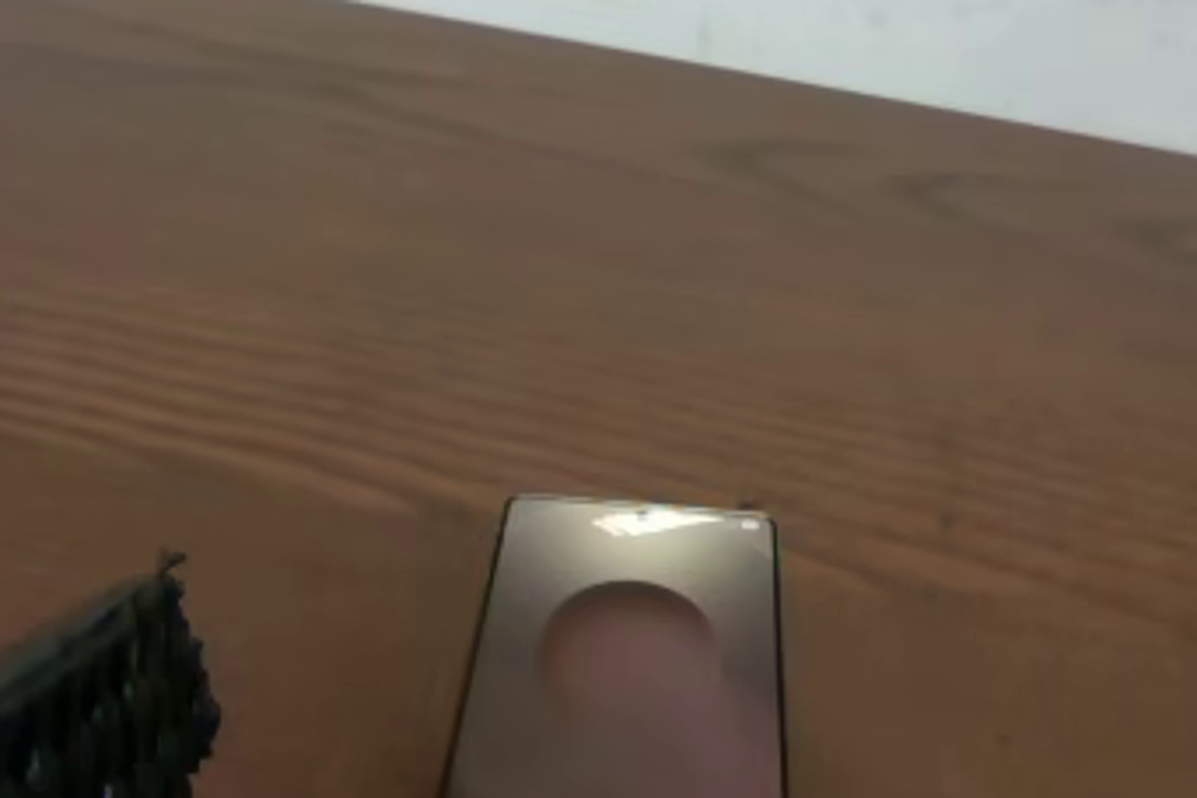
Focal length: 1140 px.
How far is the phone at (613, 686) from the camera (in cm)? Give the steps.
Actual span ~ 7.8 cm
Endpoints: (463, 686), (782, 686)
Span in pixels = 782 - 463 = 319 px
Distance from the camera = focal length * actual span / span in pixels = 1140 * 7.8 / 319 = 27.9 cm
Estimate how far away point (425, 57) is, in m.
0.568
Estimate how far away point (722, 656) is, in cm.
29.2
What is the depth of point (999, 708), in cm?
29.3
